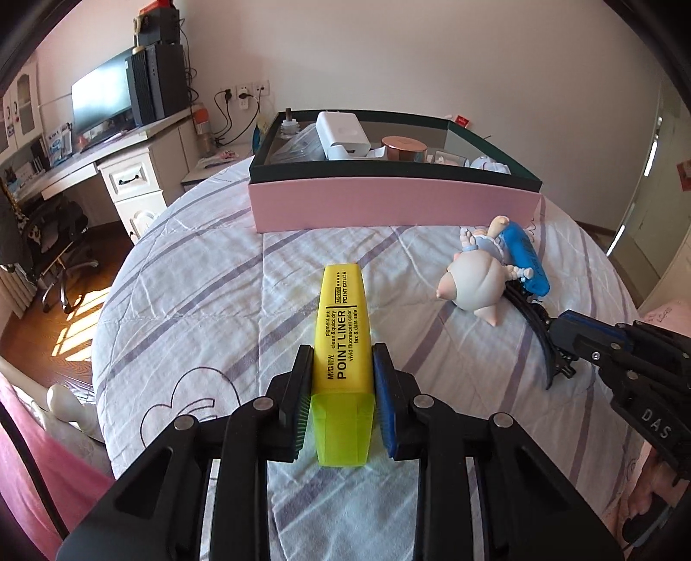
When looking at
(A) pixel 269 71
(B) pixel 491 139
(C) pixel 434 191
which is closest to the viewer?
(C) pixel 434 191

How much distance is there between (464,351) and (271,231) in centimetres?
17.1

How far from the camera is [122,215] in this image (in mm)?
853

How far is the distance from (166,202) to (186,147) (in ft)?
1.004

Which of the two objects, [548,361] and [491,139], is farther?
[491,139]

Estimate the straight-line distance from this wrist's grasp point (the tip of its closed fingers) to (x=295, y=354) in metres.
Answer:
0.024

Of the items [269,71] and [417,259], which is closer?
[417,259]

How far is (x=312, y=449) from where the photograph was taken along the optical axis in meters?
0.100

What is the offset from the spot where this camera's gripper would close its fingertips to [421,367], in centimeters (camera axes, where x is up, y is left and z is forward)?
(-0.9, -4.3, 0.0)

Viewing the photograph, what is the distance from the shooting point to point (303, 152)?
235 millimetres

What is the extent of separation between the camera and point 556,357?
0.122m

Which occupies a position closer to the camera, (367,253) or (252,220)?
(367,253)

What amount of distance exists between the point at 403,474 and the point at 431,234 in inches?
7.24

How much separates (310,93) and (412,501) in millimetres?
1436

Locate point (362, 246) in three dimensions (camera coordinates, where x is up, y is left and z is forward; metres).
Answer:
(0.029, -0.018, 0.200)

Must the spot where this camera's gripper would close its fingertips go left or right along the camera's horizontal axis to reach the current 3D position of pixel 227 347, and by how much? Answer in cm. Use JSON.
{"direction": "left", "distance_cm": 6.2}

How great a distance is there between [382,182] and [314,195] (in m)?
0.054

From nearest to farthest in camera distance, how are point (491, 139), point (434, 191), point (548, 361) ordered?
point (548, 361) → point (434, 191) → point (491, 139)

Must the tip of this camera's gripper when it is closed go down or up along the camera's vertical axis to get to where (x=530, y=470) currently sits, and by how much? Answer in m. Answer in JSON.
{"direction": "down", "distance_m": 0.016}

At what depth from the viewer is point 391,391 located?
0.084m

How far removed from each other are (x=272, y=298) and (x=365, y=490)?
0.121 meters

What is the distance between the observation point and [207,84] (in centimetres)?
93.6

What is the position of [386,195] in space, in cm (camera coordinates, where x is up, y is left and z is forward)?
(7.1, -3.7, 20.2)

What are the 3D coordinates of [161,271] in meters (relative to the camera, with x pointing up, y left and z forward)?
(0.010, 0.138, 0.173)

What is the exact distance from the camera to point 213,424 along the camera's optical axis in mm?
71

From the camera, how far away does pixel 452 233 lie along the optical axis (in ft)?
0.720

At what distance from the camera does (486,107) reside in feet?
3.582
